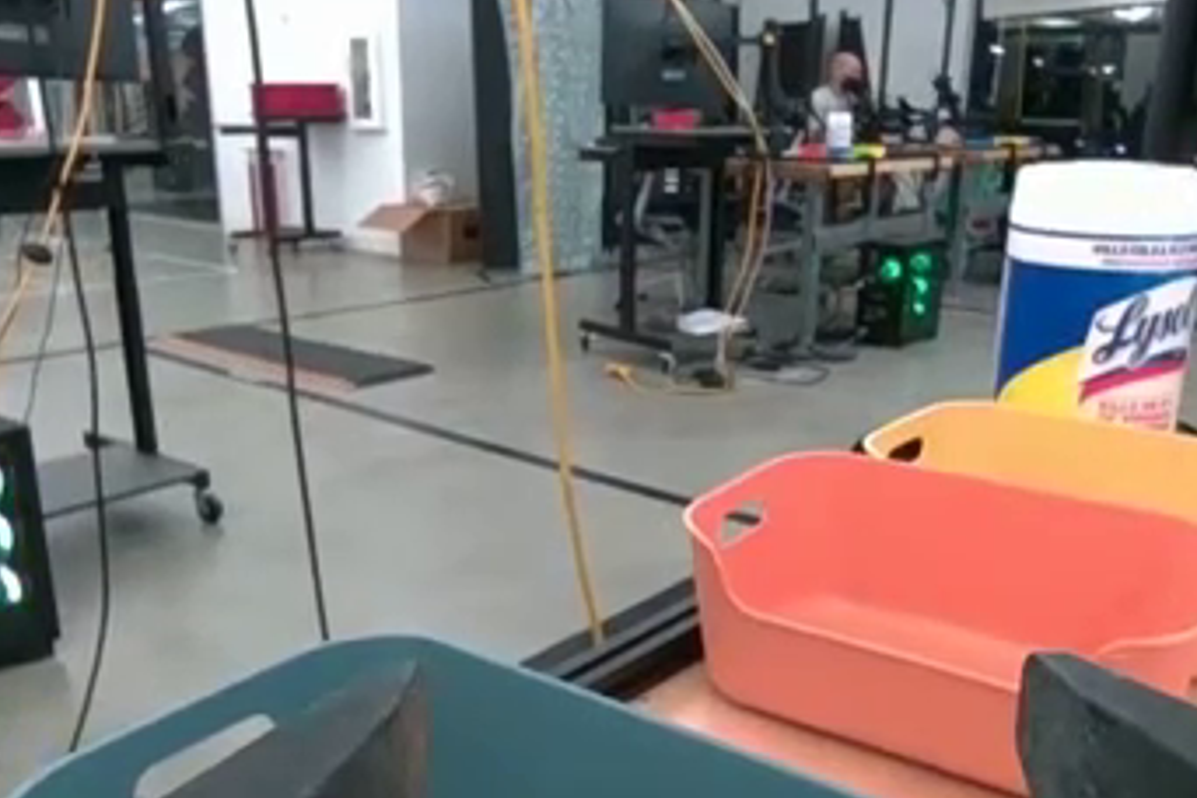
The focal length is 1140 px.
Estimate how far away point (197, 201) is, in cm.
512.2
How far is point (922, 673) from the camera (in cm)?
42.0
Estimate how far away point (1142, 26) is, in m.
4.60
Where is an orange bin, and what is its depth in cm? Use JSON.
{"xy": [894, 575], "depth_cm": 56.0}
